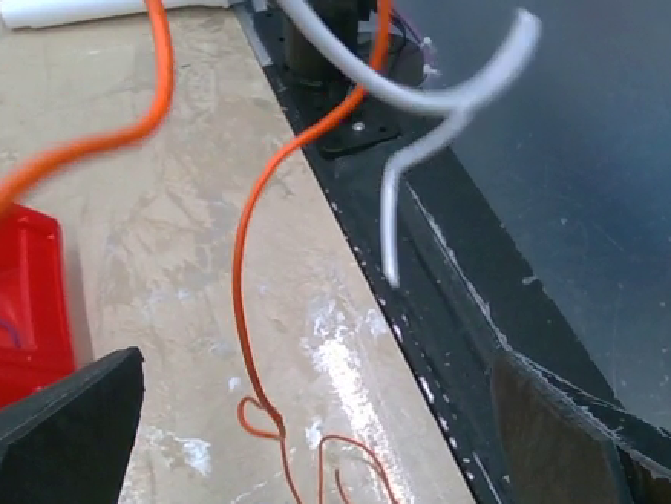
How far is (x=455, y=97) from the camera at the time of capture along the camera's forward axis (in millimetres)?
523

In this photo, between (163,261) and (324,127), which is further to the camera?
(324,127)

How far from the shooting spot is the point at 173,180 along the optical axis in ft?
1.538

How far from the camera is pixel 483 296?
40.8 centimetres

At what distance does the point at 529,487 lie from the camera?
11.5 cm

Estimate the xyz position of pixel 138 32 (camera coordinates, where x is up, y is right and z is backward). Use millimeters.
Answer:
(208, -187, -575)

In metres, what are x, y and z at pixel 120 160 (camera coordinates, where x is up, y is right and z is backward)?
(0.073, -0.171, -0.479)

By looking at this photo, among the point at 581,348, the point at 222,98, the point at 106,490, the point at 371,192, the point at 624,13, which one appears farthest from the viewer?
the point at 624,13

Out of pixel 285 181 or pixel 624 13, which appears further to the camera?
pixel 624 13

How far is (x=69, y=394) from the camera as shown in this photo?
11.0cm

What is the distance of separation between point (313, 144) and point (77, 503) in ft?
1.336

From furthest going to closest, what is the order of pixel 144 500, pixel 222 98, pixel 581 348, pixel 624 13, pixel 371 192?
pixel 624 13
pixel 222 98
pixel 371 192
pixel 581 348
pixel 144 500

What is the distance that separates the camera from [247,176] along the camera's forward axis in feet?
1.554

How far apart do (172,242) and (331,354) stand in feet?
0.473

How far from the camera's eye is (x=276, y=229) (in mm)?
445

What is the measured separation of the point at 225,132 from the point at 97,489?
0.412m

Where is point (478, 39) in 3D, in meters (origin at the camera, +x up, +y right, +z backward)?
(0.206, 0.139, -0.580)

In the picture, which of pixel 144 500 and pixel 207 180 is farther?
pixel 207 180

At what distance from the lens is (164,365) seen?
1.241 ft

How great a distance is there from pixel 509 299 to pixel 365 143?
17.2 centimetres

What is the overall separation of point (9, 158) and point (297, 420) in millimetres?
314

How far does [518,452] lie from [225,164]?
395 mm

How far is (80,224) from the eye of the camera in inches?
17.37
